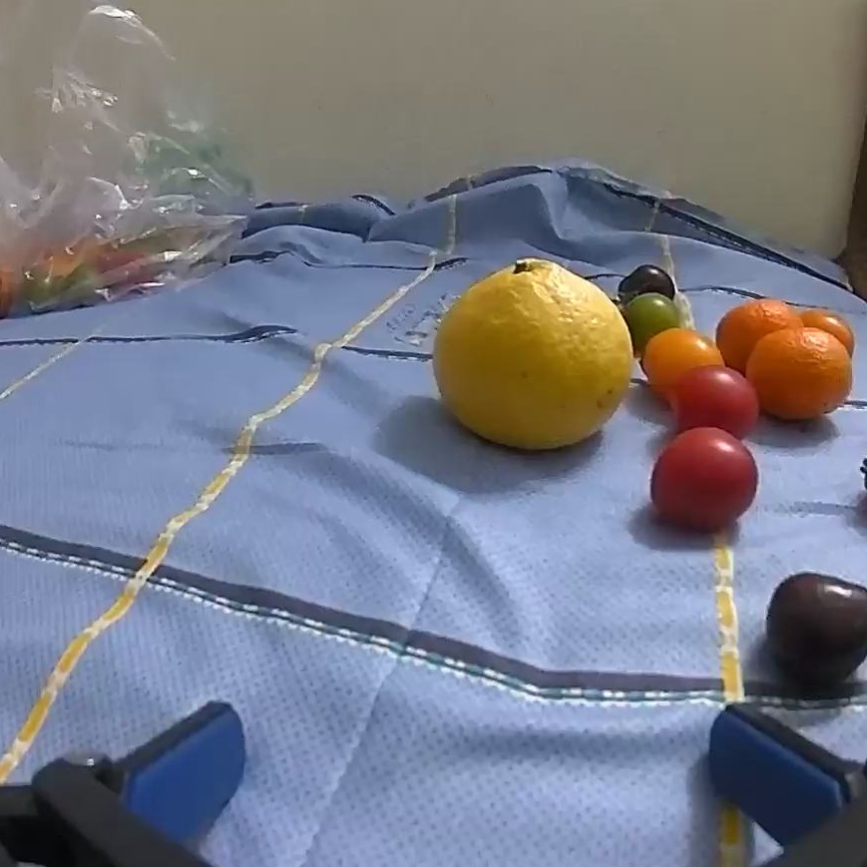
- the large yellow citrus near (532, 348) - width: 62 mm
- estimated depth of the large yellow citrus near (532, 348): 221 mm
